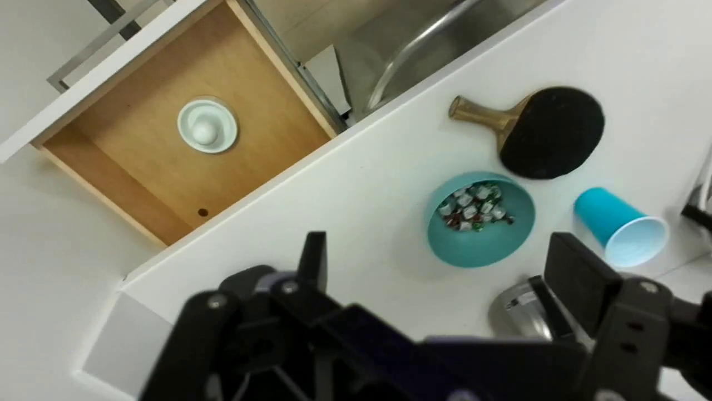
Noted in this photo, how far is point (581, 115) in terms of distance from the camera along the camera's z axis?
610 mm

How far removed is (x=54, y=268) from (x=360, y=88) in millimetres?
565

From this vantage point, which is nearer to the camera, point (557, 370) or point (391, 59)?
point (557, 370)

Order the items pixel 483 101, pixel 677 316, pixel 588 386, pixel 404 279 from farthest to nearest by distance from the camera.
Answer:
pixel 404 279
pixel 483 101
pixel 677 316
pixel 588 386

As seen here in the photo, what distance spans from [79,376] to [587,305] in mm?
649

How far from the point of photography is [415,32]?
613 millimetres

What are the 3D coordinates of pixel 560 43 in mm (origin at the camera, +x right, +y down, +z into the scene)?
(275, -216, 555)

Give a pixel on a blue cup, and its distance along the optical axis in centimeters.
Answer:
[609,219], 64.6 centimeters

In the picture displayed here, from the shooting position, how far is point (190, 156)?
75.5 centimetres

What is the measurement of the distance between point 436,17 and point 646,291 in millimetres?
558

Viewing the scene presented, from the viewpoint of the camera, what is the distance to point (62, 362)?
0.551 m

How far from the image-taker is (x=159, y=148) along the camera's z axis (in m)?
0.740

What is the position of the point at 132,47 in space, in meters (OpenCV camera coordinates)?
(-0.300, -0.204, 0.541)

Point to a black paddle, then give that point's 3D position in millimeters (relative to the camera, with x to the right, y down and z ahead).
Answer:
(550, 133), at (291, -103, 618)

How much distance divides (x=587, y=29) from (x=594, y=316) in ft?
1.799

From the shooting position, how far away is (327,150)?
62.0 cm

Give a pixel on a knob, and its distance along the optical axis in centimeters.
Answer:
[207, 125], 70.4 centimeters

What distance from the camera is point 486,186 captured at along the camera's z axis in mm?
653

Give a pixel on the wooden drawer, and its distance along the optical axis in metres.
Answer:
(272, 150), 0.771 metres

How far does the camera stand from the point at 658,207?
73.9cm

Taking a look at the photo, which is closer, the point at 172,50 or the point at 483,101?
the point at 483,101
